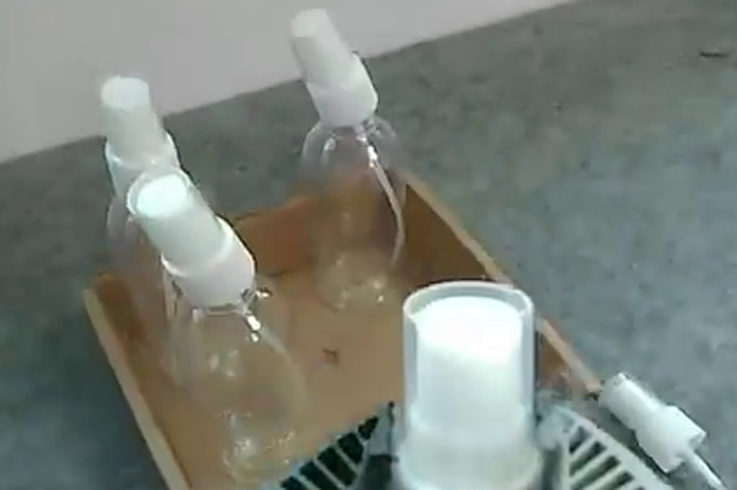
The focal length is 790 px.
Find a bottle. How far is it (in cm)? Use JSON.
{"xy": [352, 151], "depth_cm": 30.5}
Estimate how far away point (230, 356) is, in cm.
25.9
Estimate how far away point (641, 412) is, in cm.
32.3
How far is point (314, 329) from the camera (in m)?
0.36
